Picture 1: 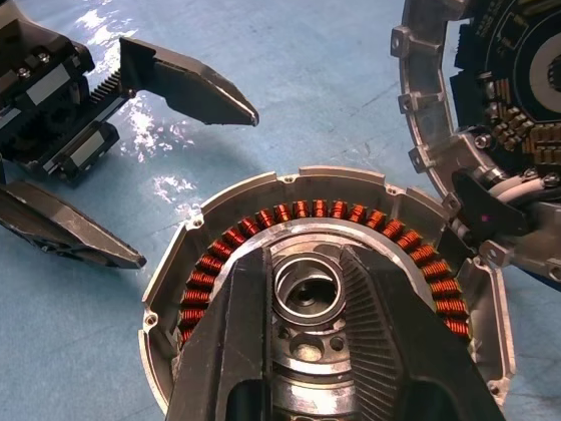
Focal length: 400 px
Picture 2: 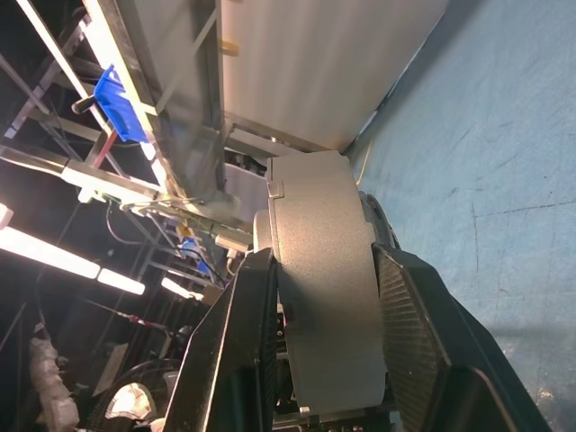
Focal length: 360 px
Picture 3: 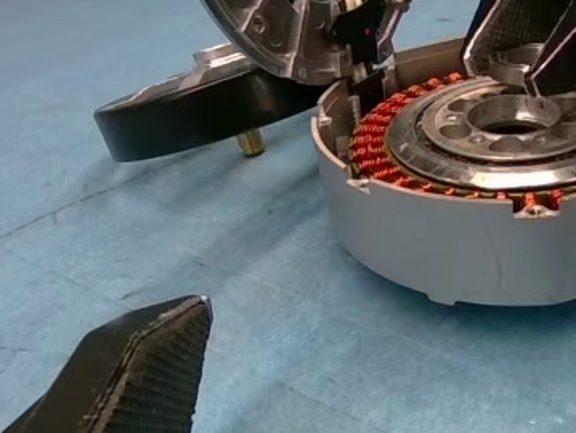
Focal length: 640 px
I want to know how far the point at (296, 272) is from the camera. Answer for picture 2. 3.6 inches.
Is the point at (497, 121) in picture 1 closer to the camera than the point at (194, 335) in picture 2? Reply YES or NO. NO.
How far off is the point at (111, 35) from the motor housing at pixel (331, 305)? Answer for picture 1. 10.9 inches.
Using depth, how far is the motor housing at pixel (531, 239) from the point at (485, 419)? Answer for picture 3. 1.3 inches.
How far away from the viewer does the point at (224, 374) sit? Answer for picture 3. 5.2 inches.
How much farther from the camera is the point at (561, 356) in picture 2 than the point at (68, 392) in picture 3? 4.1 inches.
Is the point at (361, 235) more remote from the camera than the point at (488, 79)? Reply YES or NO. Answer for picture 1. YES.
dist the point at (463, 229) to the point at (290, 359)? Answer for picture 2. 11.2 inches.
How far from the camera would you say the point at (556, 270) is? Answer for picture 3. 4.4 inches.
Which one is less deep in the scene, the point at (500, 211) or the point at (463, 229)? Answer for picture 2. The point at (500, 211).
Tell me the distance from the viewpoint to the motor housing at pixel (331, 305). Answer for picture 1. 4.1 inches.
